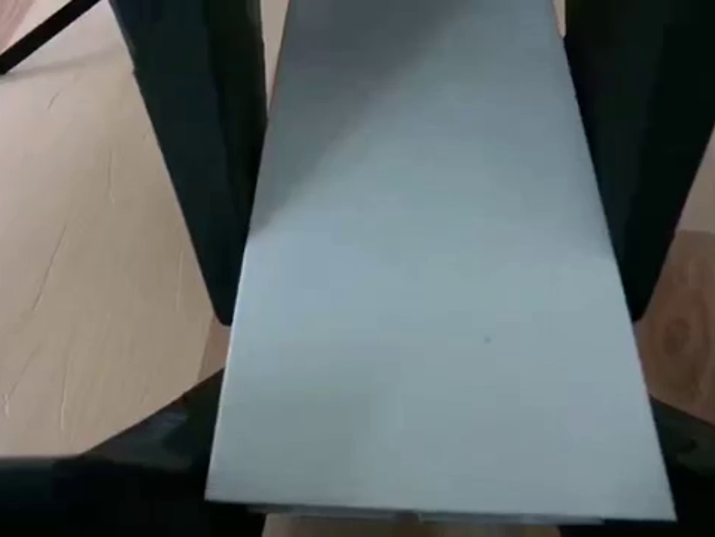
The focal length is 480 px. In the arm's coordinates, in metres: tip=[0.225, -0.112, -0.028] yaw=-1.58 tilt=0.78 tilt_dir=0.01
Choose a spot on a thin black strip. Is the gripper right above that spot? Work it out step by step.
Thin black strip: at (40, 36)
Spot straight below the gripper: (402, 356)
Gap right in the picture ≈ -0.109 m
Gap up in the picture ≈ 0.100 m
Picture right, in the arm's axes = (cos(yaw), sin(yaw)) = (cos(-1.58), sin(-1.58)) = (-0.009, -1.000)
Picture up, in the arm's axes = (-sin(yaw), cos(yaw)) = (1.000, -0.009)
Move = gap right × picture right + gap up × picture up = -0.109 × (-0.009, -1.000) + 0.100 × (1.000, -0.009) = (0.101, 0.108) m
New position = tip + move = (0.225, -0.112) + (0.101, 0.108) = (0.326, -0.004) m
Length of the move = √(0.101² + 0.108²) = 0.148 m
Lined up (within 0.02 m)? 0.148 ≥ 0.02, so no
